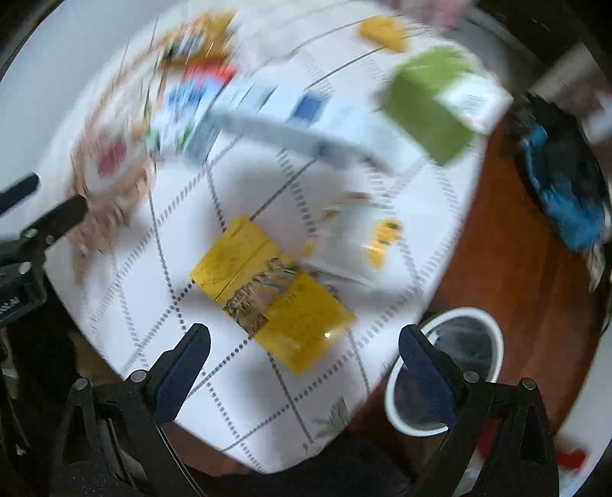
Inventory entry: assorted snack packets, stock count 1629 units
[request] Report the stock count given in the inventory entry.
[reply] The stock count is 1629 units.
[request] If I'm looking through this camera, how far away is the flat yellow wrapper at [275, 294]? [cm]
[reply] 16.1
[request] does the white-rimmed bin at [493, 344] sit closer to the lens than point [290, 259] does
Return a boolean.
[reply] False
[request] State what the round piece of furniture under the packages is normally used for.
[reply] It is a table, normally used for putting things on.
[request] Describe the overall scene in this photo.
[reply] A round table with a white, line-patterned cover holds several small packages and boxes, including a yellow packet near the middle. Dark gripper fingers reach in from the bottom of the view, and a white-rimmed round container stands on the reddish-brown floor beside the table.
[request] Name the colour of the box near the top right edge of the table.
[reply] Green and white
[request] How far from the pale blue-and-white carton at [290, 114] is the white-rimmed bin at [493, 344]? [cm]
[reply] 45.2
